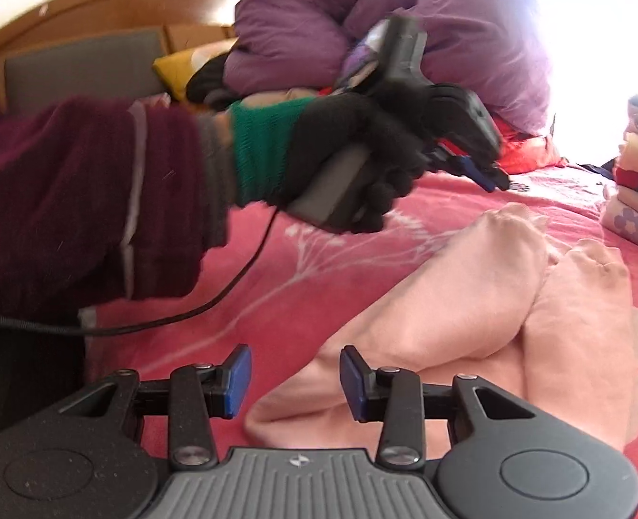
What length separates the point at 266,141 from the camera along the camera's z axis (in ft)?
0.708

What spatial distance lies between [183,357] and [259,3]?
779 mm

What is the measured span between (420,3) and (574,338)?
2.174 ft

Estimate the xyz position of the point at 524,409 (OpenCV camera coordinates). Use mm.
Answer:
(48, 34, 67)

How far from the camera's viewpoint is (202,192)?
20.5 centimetres

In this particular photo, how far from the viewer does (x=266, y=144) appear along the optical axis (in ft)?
0.709

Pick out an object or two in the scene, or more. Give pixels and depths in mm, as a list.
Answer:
- curved wooden headboard (78, 4): 690 mm

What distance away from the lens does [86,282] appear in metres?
0.184

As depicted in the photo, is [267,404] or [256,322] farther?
[256,322]

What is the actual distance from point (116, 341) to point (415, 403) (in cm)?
22.2

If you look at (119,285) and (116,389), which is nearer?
(116,389)

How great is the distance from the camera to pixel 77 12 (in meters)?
0.701

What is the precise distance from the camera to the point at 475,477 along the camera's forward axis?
1.89 inches

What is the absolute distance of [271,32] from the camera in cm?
65.5

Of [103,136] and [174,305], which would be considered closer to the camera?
[103,136]

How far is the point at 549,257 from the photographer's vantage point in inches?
11.64

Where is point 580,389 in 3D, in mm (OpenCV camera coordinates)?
(155, 74, 155)

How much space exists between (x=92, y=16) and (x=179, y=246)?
1.123 m
